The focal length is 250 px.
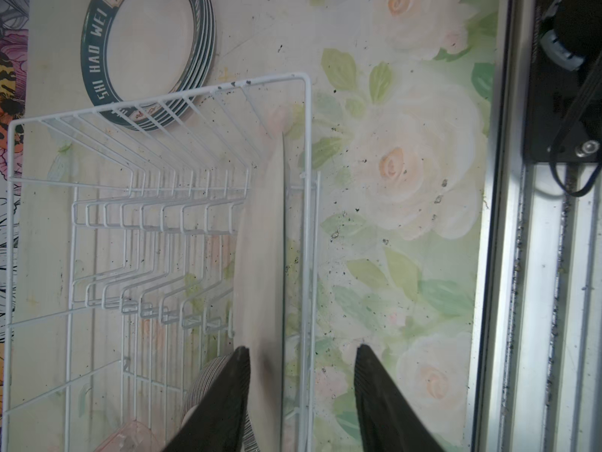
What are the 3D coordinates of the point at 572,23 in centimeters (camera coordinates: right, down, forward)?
(19.8, -13.8, 17.9)

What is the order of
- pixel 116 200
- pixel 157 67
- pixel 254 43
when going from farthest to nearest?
pixel 116 200, pixel 157 67, pixel 254 43

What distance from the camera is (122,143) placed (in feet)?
1.201

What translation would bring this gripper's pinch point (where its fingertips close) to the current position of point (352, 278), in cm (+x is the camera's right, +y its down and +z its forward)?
(5.3, 0.3, 16.9)

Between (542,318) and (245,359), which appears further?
(542,318)

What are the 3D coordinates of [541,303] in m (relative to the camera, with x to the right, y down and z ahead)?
(0.204, 0.061, 0.215)

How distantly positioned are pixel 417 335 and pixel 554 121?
0.673 ft

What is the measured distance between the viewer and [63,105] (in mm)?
411

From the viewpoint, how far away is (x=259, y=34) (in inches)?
11.47

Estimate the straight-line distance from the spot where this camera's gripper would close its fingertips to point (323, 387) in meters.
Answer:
0.215

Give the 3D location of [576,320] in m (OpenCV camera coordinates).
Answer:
(0.224, 0.072, 0.207)

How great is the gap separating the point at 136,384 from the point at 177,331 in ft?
0.339

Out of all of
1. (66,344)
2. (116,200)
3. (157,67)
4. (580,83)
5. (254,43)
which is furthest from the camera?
(66,344)

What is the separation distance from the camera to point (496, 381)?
8.98 inches

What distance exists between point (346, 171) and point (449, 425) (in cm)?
24.5

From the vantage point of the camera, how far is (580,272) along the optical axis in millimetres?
205

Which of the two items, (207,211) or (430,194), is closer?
(430,194)

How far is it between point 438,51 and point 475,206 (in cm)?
14.0

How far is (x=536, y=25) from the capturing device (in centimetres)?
20.6

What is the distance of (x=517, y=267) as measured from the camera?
0.220 m

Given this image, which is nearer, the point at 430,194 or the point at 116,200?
the point at 430,194

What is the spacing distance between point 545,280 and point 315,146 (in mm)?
235

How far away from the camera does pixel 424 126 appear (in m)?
0.239

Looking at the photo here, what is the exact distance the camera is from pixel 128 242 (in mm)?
368

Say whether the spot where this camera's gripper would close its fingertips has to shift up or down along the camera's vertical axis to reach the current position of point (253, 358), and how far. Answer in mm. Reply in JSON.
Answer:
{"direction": "down", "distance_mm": 19}

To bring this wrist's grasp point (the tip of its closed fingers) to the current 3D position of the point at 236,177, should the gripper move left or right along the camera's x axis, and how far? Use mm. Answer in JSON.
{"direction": "left", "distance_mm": 78}

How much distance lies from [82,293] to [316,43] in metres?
0.477
